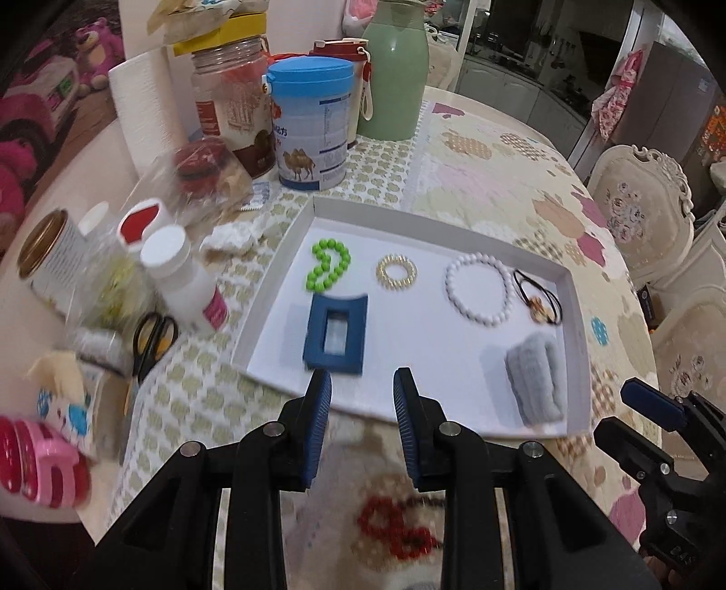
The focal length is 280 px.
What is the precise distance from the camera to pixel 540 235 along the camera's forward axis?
357 mm

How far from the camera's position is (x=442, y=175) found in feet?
1.306

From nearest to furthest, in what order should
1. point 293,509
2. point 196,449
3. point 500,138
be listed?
point 196,449 → point 293,509 → point 500,138

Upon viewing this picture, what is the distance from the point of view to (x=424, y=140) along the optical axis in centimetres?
45.8

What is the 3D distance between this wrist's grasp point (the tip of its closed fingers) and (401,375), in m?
0.023

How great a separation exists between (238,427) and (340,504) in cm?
10.4

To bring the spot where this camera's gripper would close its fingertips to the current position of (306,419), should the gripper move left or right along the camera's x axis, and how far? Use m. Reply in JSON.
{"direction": "left", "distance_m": 0.019}

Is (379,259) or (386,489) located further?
(379,259)

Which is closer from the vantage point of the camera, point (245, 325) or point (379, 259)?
point (245, 325)

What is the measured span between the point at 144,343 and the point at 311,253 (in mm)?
210

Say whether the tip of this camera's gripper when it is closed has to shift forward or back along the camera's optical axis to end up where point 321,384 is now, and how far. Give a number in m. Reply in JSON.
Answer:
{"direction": "back", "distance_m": 0.022}

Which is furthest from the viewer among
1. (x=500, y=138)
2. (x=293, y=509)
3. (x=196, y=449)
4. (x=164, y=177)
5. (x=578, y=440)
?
(x=500, y=138)

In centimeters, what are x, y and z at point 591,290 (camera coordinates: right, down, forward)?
(34.4, -2.2, 31.7)

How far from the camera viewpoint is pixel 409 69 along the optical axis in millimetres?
328

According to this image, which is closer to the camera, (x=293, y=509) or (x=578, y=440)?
(x=293, y=509)

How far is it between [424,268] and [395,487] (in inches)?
8.62

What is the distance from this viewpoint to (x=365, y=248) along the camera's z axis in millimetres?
304

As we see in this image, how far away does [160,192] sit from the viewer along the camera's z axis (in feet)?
0.779

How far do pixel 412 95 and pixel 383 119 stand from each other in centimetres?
7.0

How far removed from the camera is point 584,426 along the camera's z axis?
192 mm

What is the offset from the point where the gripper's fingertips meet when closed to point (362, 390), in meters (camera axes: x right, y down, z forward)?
(0.000, 0.038, 0.097)

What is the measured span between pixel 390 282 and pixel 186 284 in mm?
190

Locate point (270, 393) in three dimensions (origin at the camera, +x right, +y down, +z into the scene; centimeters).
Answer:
(-7.9, 7.6, 22.1)

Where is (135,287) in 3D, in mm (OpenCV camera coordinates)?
(-232, -17, 215)

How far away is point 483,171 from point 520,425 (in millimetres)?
416

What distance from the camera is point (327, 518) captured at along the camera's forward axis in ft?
0.568

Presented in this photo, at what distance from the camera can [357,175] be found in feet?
1.229
